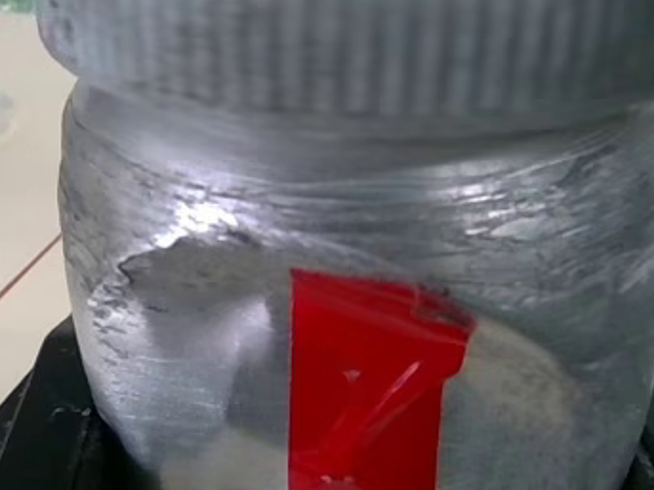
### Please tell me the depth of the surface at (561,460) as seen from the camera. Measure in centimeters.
I'd say 6.1 cm.

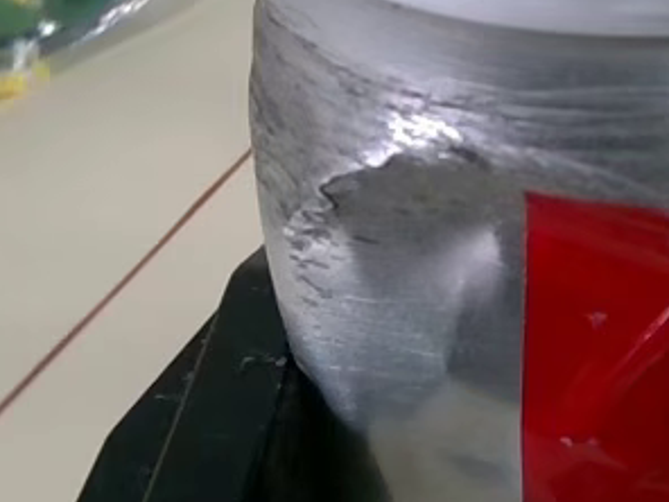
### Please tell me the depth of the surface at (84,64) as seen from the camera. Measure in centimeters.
I'd say 44.8 cm.

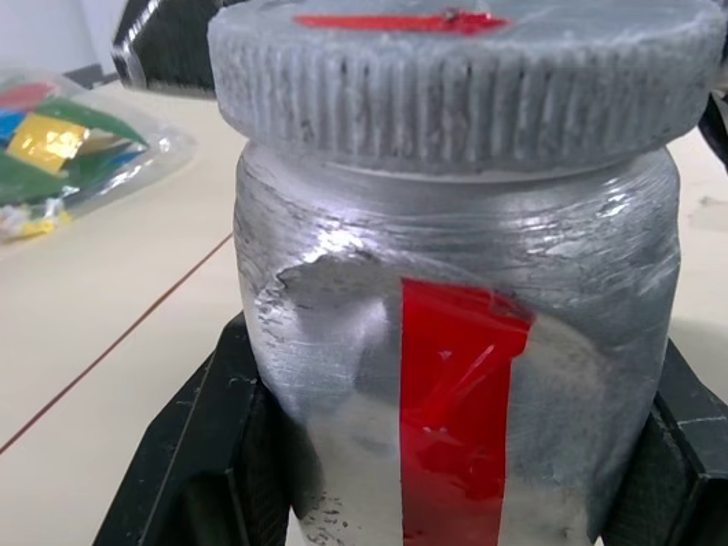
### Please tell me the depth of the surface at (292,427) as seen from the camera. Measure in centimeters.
I'd say 6.6 cm.

